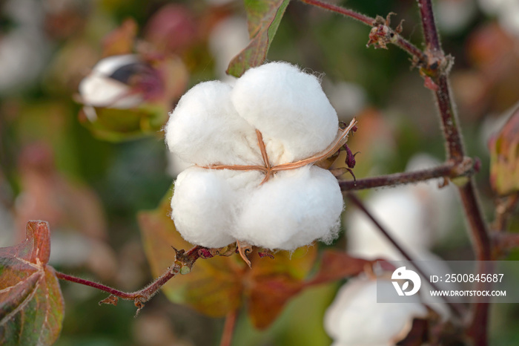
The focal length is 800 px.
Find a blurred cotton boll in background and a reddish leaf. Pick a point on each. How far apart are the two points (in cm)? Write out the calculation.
Blurred cotton boll in background: pixel (402, 217), depth ≈ 49.9 cm
Reddish leaf: pixel (204, 275), depth ≈ 37.2 cm
Difference in the image plane ≈ 11.7 cm
Depth difference = 49.9 − 37.2 = 12.7 cm
Distance = √(difference in the image plane² + depth difference²) = √(11.7² + 12.7²) = 17.3 cm
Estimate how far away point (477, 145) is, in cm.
57.1
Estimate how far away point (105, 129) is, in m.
0.390
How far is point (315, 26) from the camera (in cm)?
59.3
